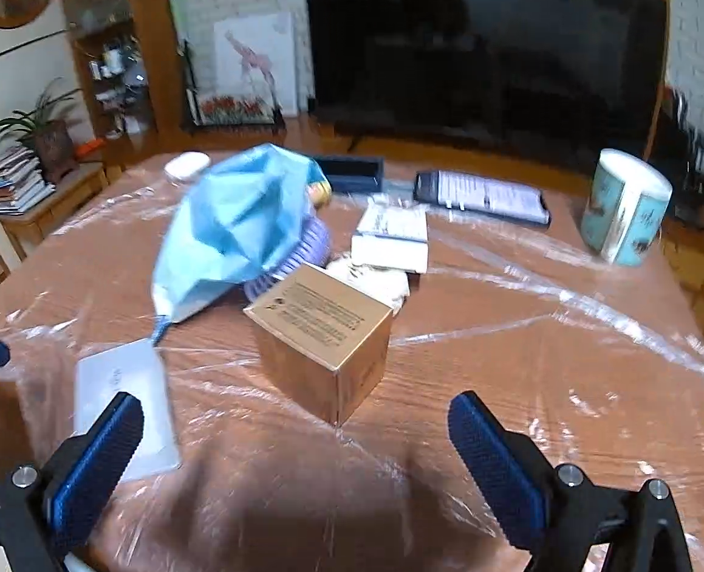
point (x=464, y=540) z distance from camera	5.7 inches
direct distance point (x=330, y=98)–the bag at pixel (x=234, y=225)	46.8 inches
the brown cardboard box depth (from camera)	6.4 inches
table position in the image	(x=528, y=342)
